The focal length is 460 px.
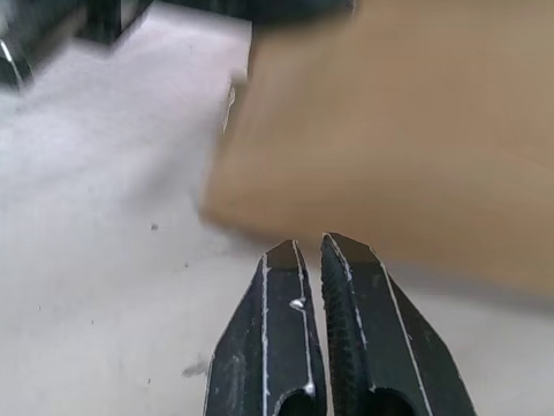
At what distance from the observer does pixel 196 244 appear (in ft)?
0.516

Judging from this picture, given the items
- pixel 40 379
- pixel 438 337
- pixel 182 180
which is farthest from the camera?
pixel 182 180

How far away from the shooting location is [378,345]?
0.065 m

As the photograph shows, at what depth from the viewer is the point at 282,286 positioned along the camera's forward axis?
75mm

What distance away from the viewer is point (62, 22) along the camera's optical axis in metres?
0.124

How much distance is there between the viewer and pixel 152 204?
0.167m

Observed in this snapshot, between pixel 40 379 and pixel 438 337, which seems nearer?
pixel 438 337

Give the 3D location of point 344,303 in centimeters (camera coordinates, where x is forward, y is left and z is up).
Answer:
(7.3, -1.1, -1.5)

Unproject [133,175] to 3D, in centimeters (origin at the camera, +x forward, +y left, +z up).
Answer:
(17.5, 5.6, 1.2)

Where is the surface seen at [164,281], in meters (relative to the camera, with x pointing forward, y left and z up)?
(0.148, 0.037, -0.024)

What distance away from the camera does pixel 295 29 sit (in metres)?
0.135

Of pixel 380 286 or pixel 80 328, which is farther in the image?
pixel 80 328

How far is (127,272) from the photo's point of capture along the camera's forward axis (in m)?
0.149

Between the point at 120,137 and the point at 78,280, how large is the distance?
6.7 cm

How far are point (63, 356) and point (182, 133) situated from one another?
9.9 cm

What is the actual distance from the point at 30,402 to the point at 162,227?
0.218ft

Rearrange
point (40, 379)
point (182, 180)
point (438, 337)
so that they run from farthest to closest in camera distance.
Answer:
1. point (182, 180)
2. point (40, 379)
3. point (438, 337)

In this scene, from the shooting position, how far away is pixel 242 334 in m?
0.067

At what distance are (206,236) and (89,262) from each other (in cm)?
4.0

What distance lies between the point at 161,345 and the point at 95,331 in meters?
0.021

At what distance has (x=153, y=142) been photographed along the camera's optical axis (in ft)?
0.611

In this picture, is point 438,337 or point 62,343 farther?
point 62,343

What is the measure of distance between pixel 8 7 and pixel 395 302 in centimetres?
13.7
